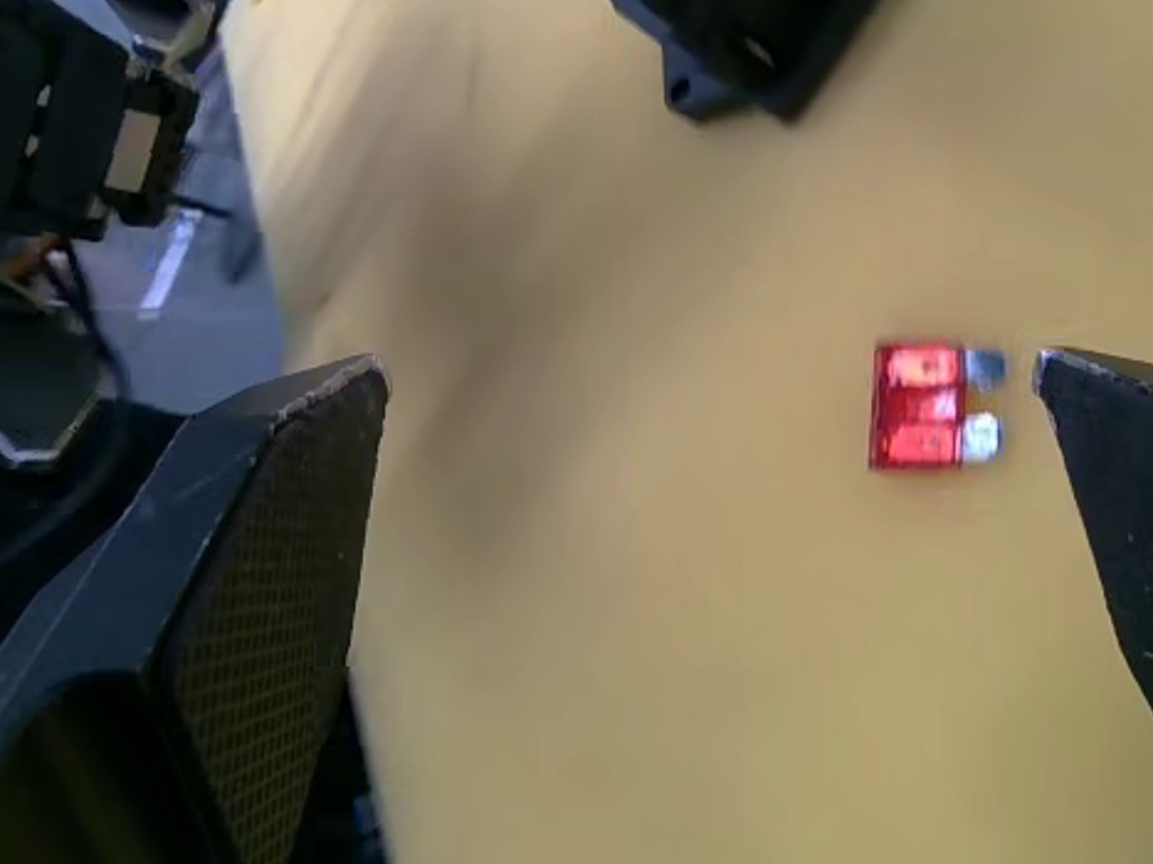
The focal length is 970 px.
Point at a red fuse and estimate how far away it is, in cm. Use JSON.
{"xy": [922, 428], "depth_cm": 13.6}
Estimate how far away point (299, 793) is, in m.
0.07
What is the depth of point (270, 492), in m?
0.07
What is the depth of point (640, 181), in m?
0.20
